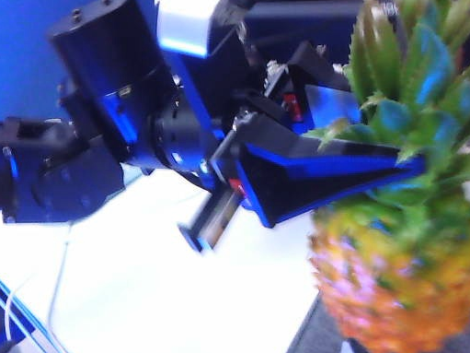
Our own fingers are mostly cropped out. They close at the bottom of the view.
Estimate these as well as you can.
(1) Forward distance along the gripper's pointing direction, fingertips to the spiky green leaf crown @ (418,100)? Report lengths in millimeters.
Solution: 124 mm
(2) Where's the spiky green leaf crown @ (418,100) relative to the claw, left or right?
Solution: Right
